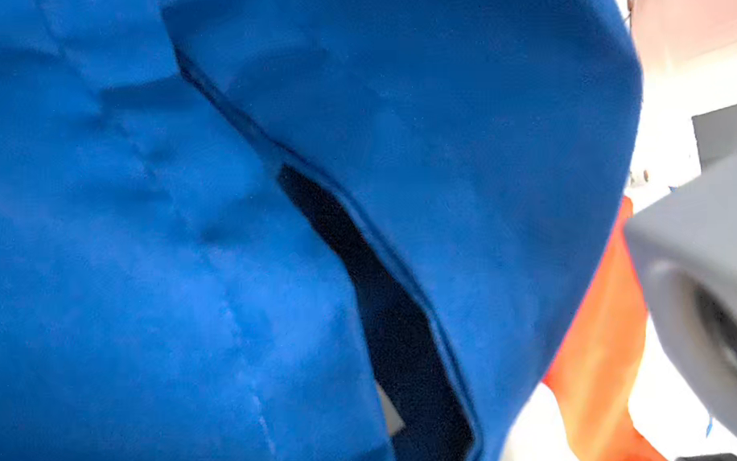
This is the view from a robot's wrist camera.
Estimate the distance from the camera to the point at (x=236, y=54). 106 mm
Give me the depth of the point at (x=170, y=14). 103 mm
Compare the point at (x=681, y=11) with the point at (x=169, y=252): which one is closer to the camera? the point at (x=169, y=252)
Tell me the distance from the viewpoint to the point at (x=265, y=23). 109 mm
